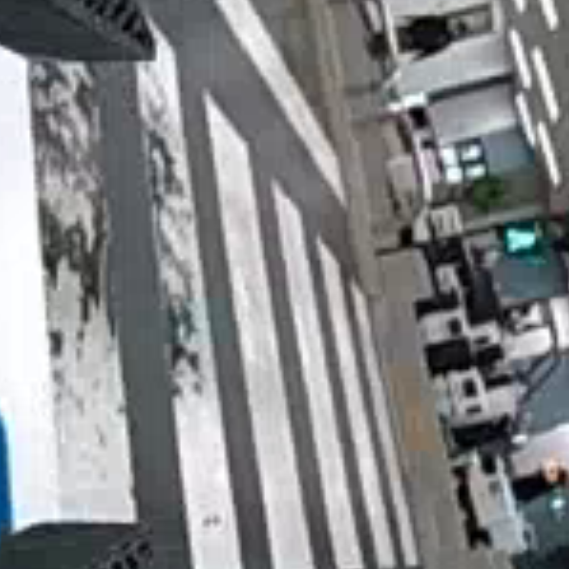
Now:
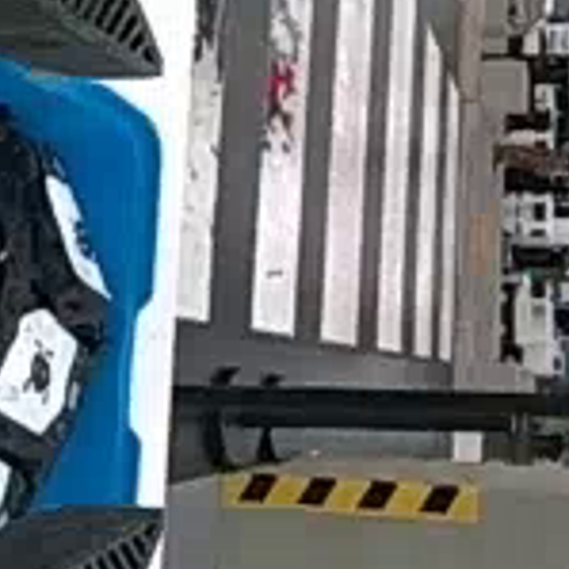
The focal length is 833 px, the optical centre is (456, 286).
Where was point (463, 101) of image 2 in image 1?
[369, 299]
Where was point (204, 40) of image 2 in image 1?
[90, 299]
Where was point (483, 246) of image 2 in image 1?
[423, 436]
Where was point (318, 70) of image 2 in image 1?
[217, 304]
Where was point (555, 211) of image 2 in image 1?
[485, 384]
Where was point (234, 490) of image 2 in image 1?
out of view
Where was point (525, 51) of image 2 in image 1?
[416, 240]
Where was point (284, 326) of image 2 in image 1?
out of view
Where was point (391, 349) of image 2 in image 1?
out of view
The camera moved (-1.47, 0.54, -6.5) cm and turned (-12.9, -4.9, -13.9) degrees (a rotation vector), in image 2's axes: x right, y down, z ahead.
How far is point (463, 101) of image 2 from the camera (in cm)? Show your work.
In image 1: (369, 299)
Lens distortion: small
Corrected for the turn = (369, 299) rotated by (12.9, 4.9, 13.9) degrees = (461, 98)
Shift in y = 98 - 101 = -3 px, too small to triangulate
Depth ~ 715.5 cm
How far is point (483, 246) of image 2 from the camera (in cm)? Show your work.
In image 1: (423, 436)
Lens distortion: small
Corrected for the turn = (423, 436) rotated by (12.9, 4.9, 13.9) degrees = (482, 245)
Shift in x = 482 - 483 = -1 px, too small to triangulate
Depth ~ 775.3 cm
